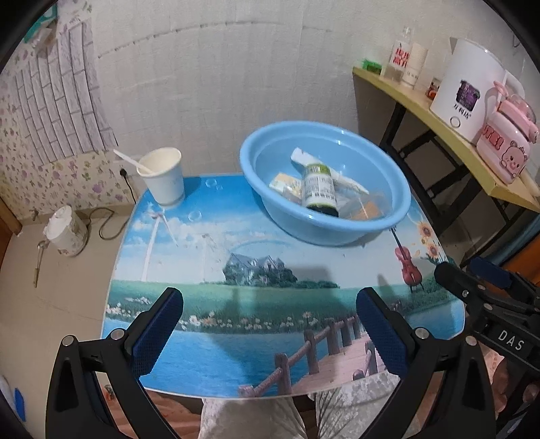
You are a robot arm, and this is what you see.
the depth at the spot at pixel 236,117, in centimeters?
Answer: It's 64 cm away.
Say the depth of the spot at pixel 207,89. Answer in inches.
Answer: 21 in, roughly.
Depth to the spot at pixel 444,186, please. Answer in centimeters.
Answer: Looks like 42 cm.
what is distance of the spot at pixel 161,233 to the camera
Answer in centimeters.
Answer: The spot at pixel 161,233 sits about 29 cm away.
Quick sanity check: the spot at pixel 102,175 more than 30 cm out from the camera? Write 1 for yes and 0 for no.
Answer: 1
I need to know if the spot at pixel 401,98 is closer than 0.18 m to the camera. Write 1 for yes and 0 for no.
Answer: 0
